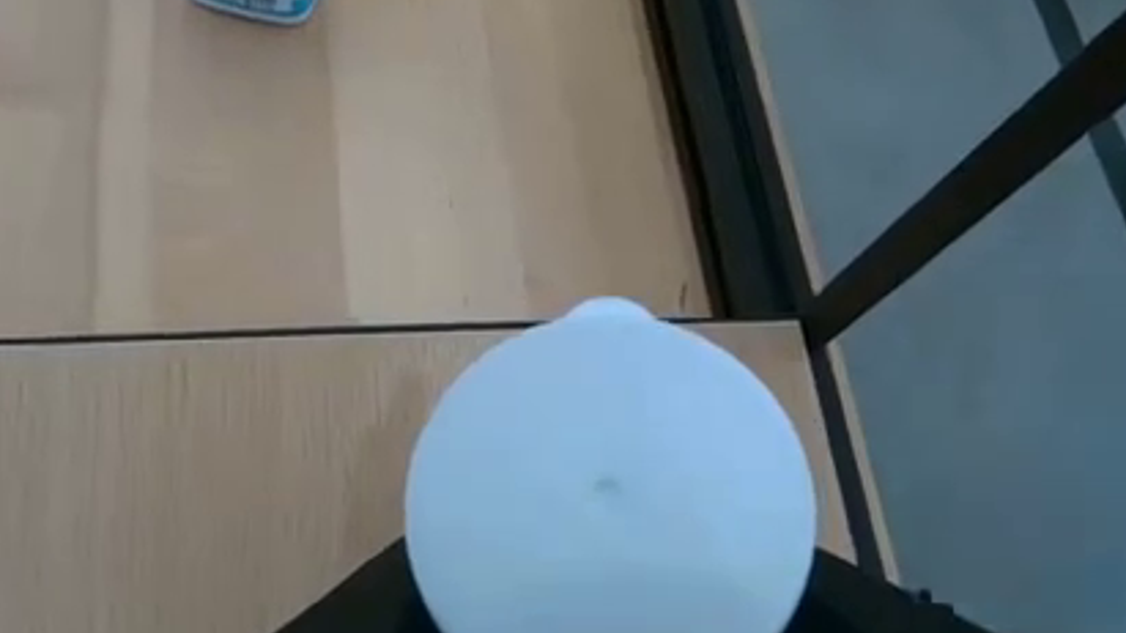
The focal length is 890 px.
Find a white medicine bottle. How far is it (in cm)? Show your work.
Pixel: (612, 519)
Edges: (404, 537), (815, 537)
Apparent span = 815 - 404 = 411 px
Physical span ≈ 3.8 cm
Depth = focal length × physical span / apparent span = 890 × 3.8 / 411 = 8.2 cm
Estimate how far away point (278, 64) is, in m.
0.25
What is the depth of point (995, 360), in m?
1.27
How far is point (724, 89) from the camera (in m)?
0.25
